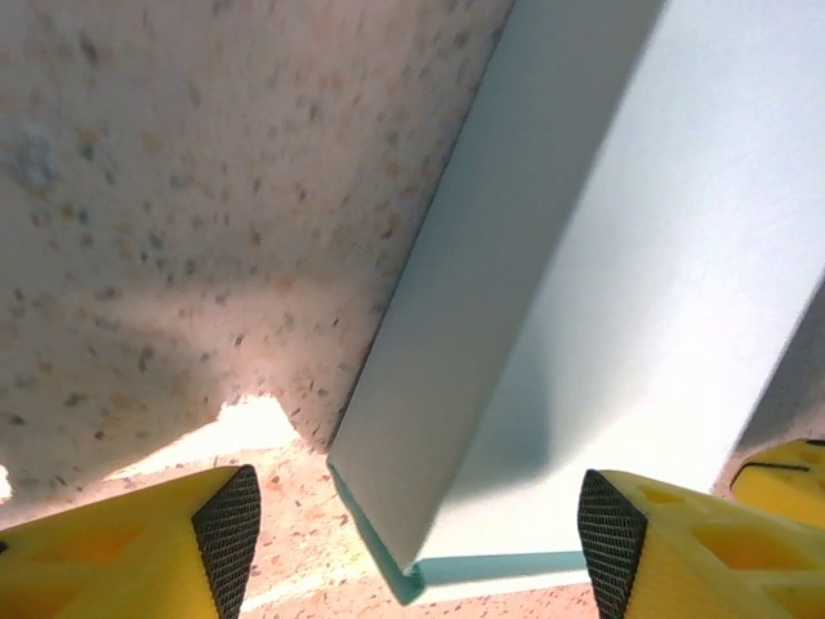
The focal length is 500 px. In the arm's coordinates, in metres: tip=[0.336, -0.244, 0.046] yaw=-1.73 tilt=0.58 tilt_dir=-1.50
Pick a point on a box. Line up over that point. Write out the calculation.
Box: at (606, 258)
Where the gripper would land: (419, 493)
Gap right in the image ≈ 0.035 m
Gap up in the image ≈ 0.042 m
Image right, in the arm's axes = (cos(yaw), sin(yaw)) = (cos(-1.73), sin(-1.73)) = (-0.159, -0.987)
Image up, in the arm's axes = (-sin(yaw), cos(yaw)) = (0.987, -0.159)
Move = gap right × image right + gap up × image up = 0.035 × (-0.159, -0.987) + 0.042 × (0.987, -0.159) = (0.036, -0.041) m
Target = tip + move = (0.336, -0.244) + (0.036, -0.041) = (0.372, -0.285) m
Distance to move = √(0.036² + (-0.041)²) = 0.055 m
Lined up already (within 0.02 m)? 0.055 ≥ 0.02, so no
